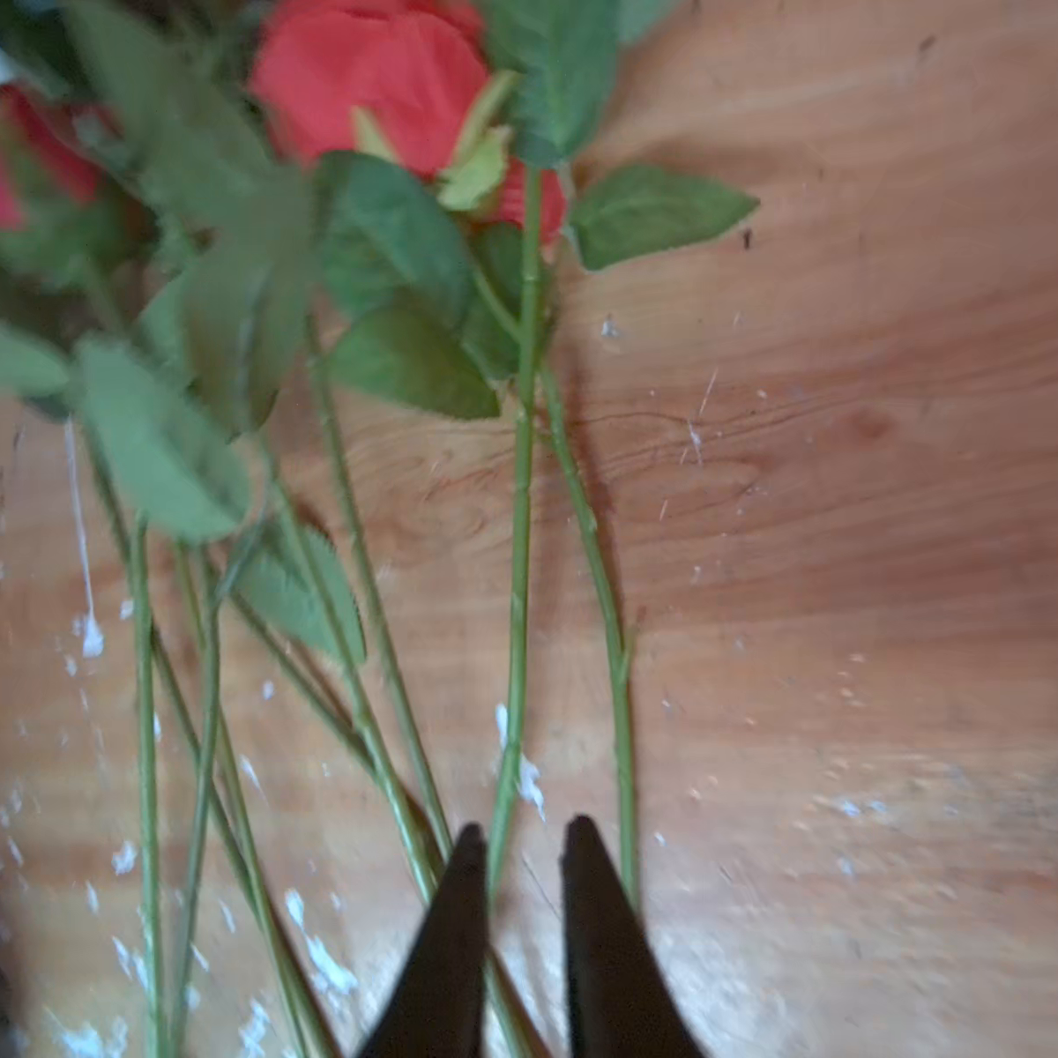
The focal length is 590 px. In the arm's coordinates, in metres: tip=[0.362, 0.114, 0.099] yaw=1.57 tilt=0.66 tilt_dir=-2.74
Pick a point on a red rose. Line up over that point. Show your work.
Red rose: pixel (392, 56)
Where the gripper would land: (606, 733)
Offset right in the picture ≈ -0.046 m
Offset up in the picture ≈ 0.173 m
Picture right, in the arm's axes = (cos(yaw), sin(yaw)) = (cos(1.57), sin(1.57)) = (0.001, 1.000)
Picture up, in the arm's axes = (-sin(yaw), cos(yaw)) = (-1.000, 0.001)
Move = offset right × picture right + offset up × picture up = -0.046 × (0.001, 1.000) + 0.173 × (-1.000, 0.001) = (-0.173, -0.046) m
Target = tip + move = (0.362, 0.114) + (-0.173, -0.046) = (0.189, 0.068) m
Distance to move = √((-0.173)² + (-0.046)²) = 0.179 m
Lined up before the move (within 0.02 m)? 0.179 ≥ 0.02, so no
